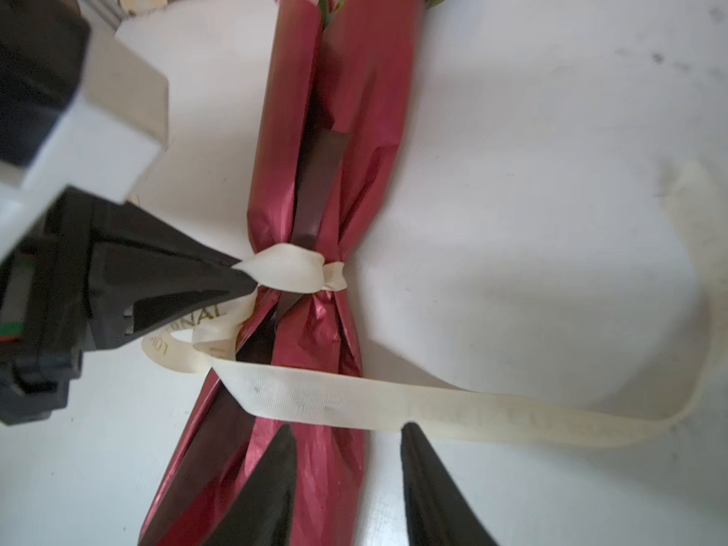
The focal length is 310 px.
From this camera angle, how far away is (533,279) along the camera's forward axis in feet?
0.607

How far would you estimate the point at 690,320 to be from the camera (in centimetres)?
15.7

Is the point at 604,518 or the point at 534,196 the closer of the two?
the point at 604,518

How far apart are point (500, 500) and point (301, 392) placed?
0.374ft

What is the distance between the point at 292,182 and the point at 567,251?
167 mm

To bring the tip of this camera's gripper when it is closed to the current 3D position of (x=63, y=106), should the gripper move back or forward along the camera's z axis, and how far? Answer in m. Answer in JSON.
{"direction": "back", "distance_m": 0.024}

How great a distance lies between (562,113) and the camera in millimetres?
207

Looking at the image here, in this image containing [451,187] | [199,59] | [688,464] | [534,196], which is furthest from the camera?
[199,59]

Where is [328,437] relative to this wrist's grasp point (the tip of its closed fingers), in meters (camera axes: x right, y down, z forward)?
(-0.013, 0.033, 0.067)

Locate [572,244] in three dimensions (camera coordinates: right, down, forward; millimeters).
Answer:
(120, -16, 184)

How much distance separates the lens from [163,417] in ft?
0.825

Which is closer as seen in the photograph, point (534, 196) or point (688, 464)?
point (688, 464)

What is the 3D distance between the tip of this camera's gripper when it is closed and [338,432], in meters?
0.085

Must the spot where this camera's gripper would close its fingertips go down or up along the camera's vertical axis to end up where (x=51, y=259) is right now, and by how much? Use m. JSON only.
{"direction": "up", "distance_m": 0.054}

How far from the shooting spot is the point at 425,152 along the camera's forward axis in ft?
0.769

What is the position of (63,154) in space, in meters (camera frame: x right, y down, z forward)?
(-0.081, -0.030, 0.077)

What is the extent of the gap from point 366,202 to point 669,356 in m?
0.176

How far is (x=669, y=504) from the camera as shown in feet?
0.468

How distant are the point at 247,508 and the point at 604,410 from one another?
0.173 meters

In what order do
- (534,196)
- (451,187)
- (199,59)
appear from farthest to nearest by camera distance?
1. (199,59)
2. (451,187)
3. (534,196)

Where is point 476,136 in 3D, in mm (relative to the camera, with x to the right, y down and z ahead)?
(81, -93, 224)

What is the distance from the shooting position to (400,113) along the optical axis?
0.220 metres

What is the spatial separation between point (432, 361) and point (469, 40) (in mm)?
241

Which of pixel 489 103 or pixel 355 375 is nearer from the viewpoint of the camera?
pixel 355 375

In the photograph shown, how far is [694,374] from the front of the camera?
15.1 centimetres

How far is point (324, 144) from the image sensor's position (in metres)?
0.186

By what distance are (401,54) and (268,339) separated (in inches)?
8.14
